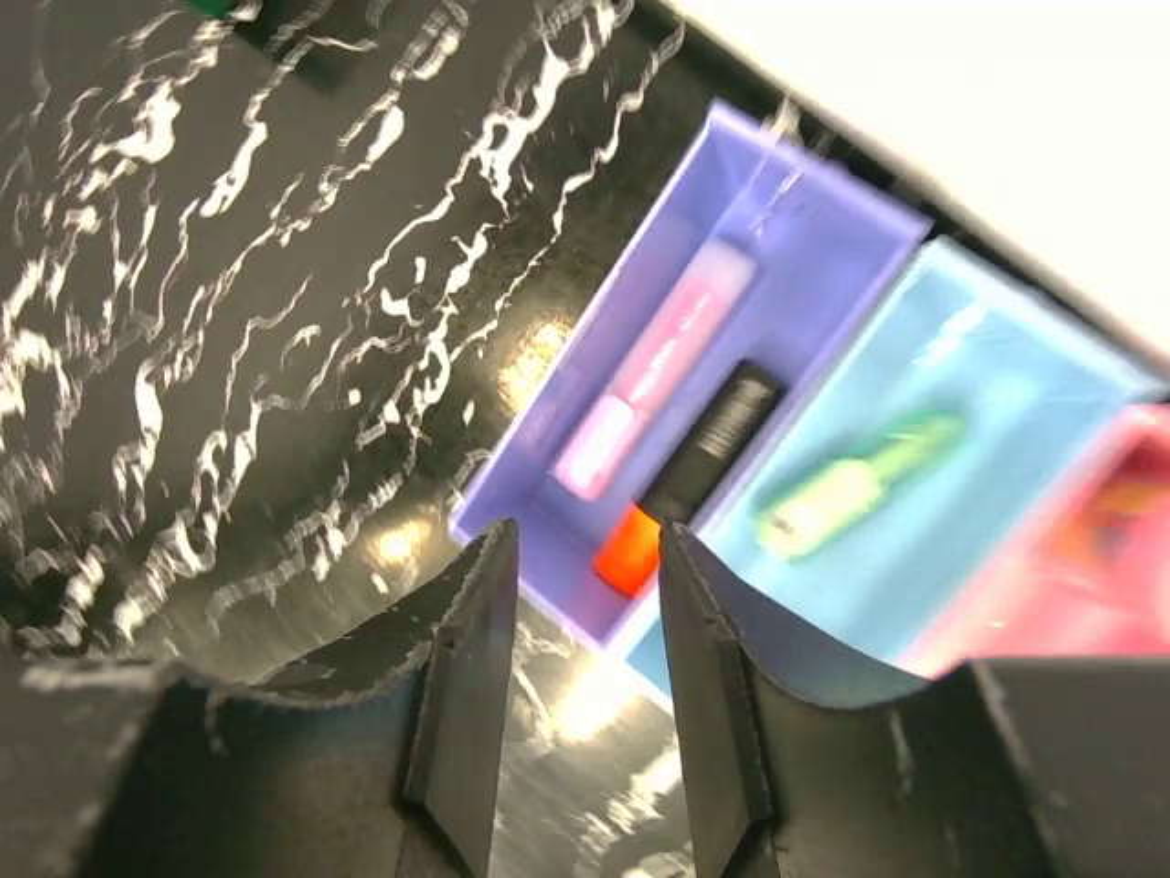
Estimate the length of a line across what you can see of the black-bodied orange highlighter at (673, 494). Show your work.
True size ≈ 10.5 cm
Edges: (609, 584), (764, 371)
Apparent size = √((764 - 609)² + (584 - 371)²) = 263 px
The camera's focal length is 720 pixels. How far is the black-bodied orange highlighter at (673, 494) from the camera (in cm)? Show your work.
Distance from the camera = focal length × true size / apparent size = 720 × 10.5 / 263 = 28.7 cm
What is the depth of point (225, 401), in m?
0.360
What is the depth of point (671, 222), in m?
0.247
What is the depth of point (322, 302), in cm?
34.3
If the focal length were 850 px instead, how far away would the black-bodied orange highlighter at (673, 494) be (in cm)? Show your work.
Distance from the camera = focal length × true size / apparent size = 850 × 10.5 / 263 = 33.9 cm
